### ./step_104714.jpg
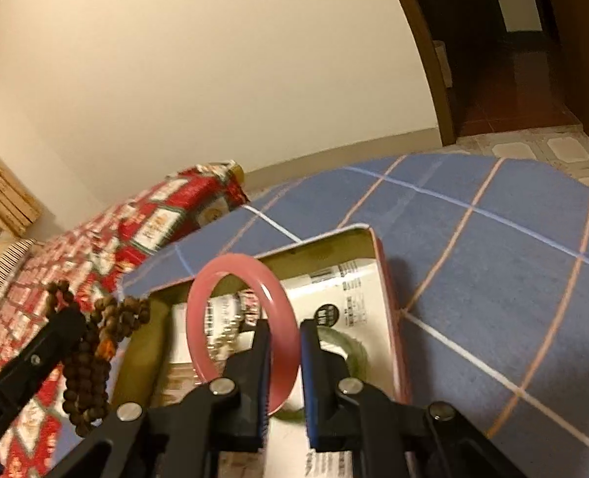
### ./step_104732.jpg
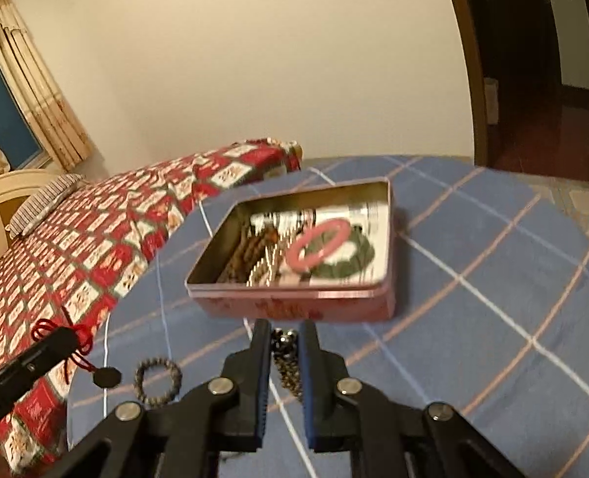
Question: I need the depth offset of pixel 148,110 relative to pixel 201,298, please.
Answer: 62.0 inches

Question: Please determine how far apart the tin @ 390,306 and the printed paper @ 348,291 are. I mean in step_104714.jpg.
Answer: 2.5 inches

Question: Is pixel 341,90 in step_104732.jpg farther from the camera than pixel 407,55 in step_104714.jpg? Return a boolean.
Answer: true

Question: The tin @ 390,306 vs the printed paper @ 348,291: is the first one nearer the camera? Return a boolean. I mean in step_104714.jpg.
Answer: true

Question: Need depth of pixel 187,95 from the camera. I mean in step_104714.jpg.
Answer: 49.2 inches

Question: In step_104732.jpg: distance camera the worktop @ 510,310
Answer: 7.4 inches

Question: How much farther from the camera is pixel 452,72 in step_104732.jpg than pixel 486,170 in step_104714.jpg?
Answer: 31.6 inches

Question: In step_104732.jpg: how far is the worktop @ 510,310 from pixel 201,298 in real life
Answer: 11.0 inches

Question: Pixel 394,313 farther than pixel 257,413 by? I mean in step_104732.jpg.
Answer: 6.5 inches

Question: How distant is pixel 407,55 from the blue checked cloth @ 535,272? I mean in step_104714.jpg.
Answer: 44.8 inches

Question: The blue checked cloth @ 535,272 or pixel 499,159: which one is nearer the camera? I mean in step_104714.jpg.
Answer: the blue checked cloth @ 535,272

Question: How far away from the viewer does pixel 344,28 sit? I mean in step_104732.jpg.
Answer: 42.1 inches

